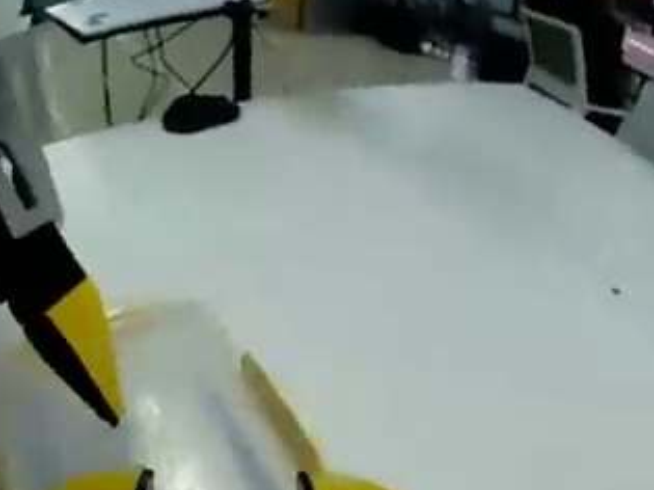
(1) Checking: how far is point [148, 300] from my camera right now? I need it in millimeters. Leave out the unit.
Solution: 276
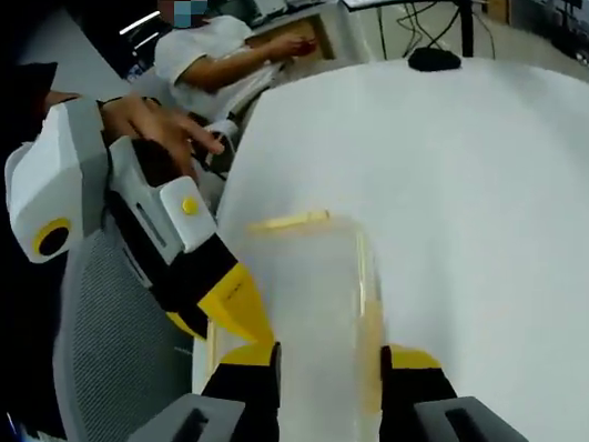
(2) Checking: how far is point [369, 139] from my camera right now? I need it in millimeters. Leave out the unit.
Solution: 261
